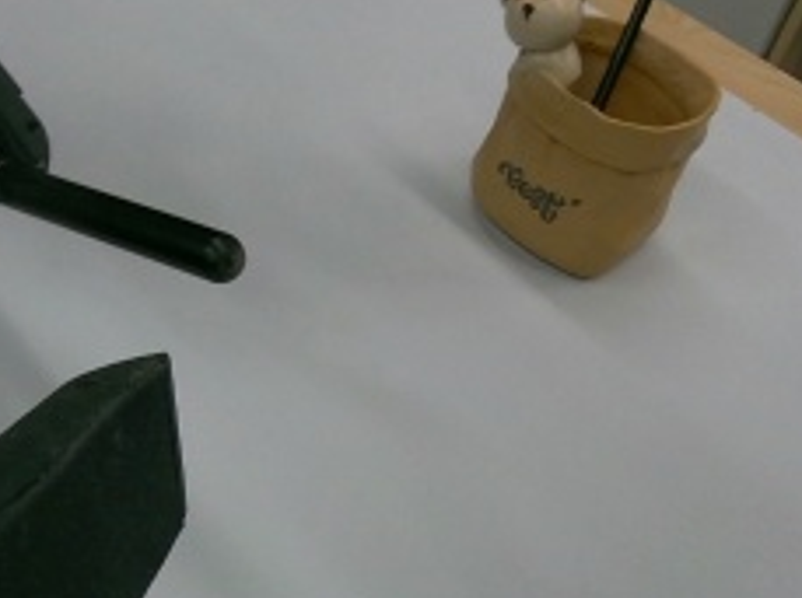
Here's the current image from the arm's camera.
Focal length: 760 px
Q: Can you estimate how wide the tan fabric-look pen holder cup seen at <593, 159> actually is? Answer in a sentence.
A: Side to side, the width of the tan fabric-look pen holder cup seen at <593, 159> is about 7.4 cm.
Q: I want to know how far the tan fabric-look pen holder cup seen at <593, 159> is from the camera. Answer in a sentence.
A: The range from the camera to the tan fabric-look pen holder cup seen at <593, 159> is 27.4 cm.
